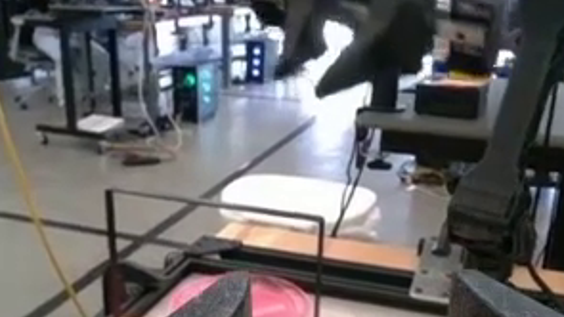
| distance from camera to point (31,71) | 5568 mm |
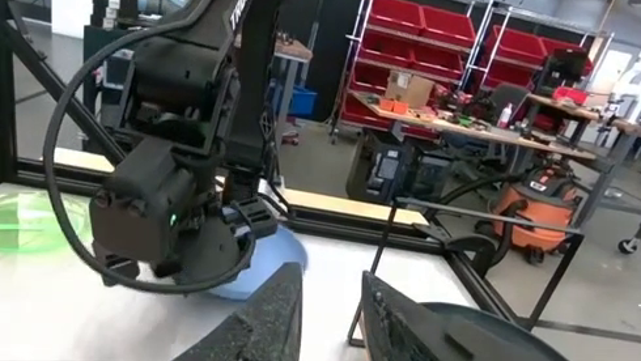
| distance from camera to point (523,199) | 2878 mm |
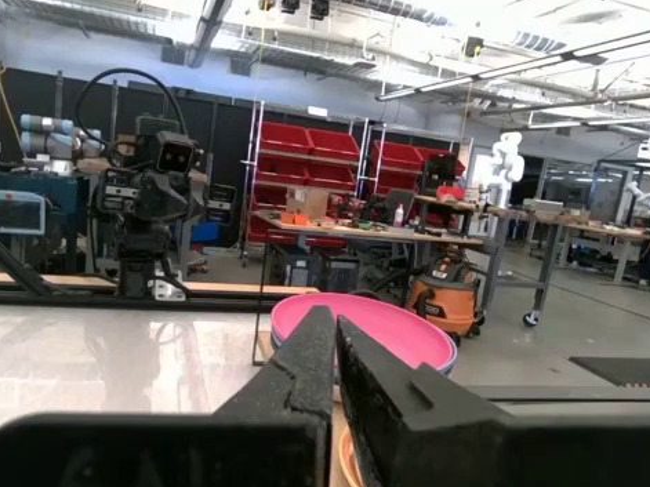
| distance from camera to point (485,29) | 4365 mm |
